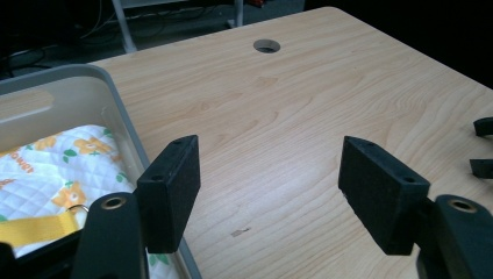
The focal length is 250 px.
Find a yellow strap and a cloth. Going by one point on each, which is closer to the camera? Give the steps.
Yellow strap: pixel (34, 228), depth ≈ 18.9 cm
Cloth: pixel (64, 169), depth ≈ 22.8 cm
Compare the depths: 18.9 < 22.8
Closer to the camera: yellow strap
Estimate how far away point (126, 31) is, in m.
1.416
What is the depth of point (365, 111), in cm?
35.5
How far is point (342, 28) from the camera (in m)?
0.517
